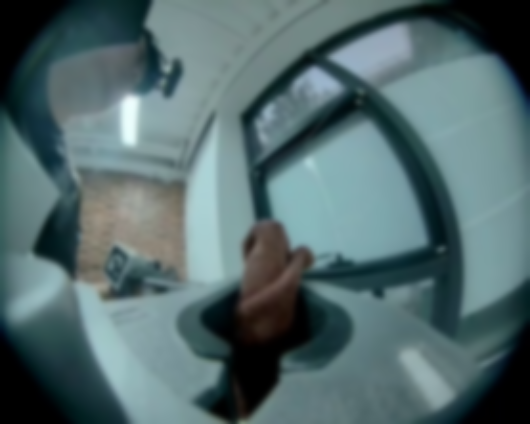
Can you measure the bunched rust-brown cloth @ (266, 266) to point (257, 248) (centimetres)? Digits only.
1.5

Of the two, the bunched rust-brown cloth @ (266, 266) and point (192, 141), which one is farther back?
point (192, 141)

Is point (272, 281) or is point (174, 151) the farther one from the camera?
point (174, 151)

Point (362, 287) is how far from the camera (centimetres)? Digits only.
39.5

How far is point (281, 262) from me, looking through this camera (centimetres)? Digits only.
8.4

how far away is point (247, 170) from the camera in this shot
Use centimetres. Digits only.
102.2

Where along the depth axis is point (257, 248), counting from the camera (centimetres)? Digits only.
9.0

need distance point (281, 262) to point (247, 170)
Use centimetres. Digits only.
102.8

